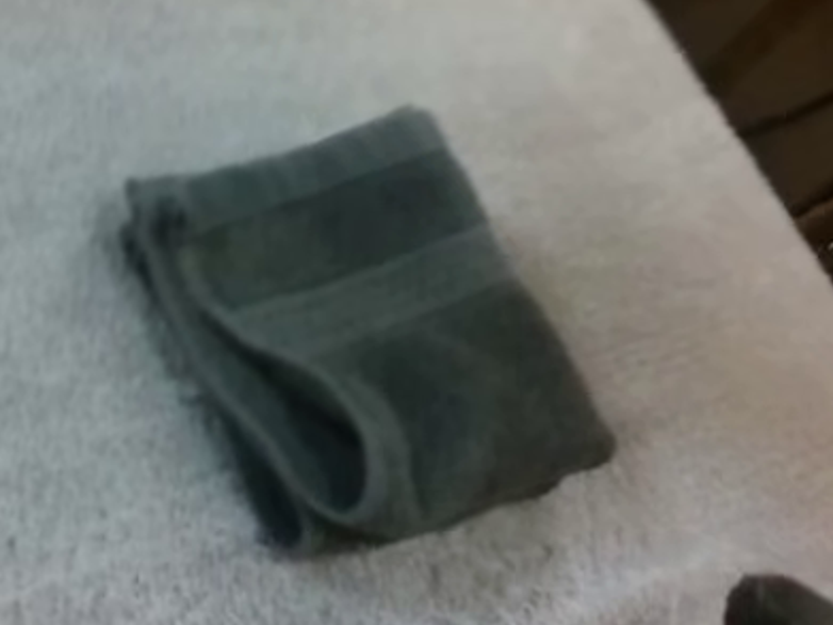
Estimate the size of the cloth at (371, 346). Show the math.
True span ~ 14.3 cm
Endpoints: (281, 157), (455, 520)
Span in pixels = sqrt((455 - 281)**2 + (520 - 157)**2) = 403 px
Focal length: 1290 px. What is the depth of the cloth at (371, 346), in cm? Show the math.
Distance from the camera = focal length * true span / span in pixels = 1290 * 14.3 / 403 = 45.8 cm
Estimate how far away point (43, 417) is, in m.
0.392
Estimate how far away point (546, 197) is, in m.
0.600
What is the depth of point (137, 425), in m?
0.409
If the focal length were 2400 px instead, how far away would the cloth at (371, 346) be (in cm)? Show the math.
Distance from the camera = focal length * true span / span in pixels = 2400 * 14.3 / 403 = 85.2 cm
